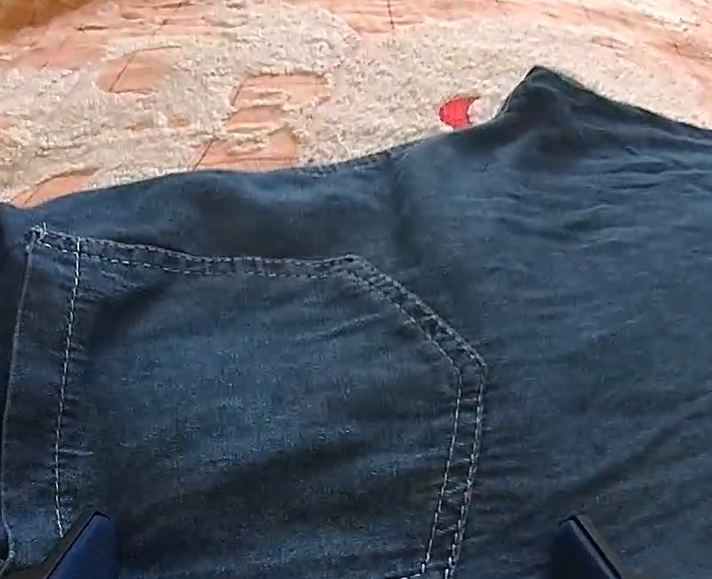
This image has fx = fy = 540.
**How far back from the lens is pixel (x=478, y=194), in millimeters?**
177 millimetres

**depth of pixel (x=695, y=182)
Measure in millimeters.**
196 millimetres

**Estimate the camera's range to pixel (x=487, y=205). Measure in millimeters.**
173 millimetres

